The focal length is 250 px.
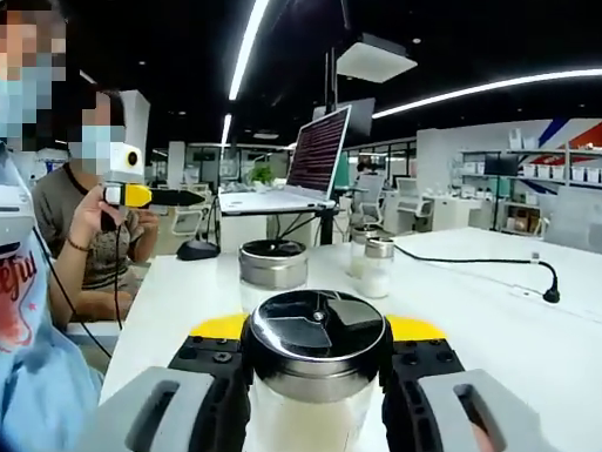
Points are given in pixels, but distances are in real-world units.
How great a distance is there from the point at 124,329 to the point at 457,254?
72.8 centimetres

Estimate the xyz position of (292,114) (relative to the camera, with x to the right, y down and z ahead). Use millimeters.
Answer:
(-199, -2335, 4837)

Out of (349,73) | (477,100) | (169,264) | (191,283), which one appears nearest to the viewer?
(191,283)

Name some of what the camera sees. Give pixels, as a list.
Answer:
- glass seasoning bottle [311, 395]
- black cable [495, 262]

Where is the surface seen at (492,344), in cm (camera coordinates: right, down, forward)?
(22.3, 15.0, 20.5)

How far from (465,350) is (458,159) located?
17.174ft

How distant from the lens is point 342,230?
2231 millimetres

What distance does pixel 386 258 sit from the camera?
1.157ft

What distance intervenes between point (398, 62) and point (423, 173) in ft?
9.390

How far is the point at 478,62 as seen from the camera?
223.8 centimetres

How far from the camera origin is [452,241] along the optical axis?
72.7cm

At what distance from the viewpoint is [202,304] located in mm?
326

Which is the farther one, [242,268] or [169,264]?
[169,264]

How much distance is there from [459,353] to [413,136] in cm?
571.9

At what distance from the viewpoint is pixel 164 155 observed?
4.475 metres

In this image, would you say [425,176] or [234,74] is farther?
[425,176]

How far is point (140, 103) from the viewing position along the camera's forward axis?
133.38 inches

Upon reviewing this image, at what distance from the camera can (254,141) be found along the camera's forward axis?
4.853 meters
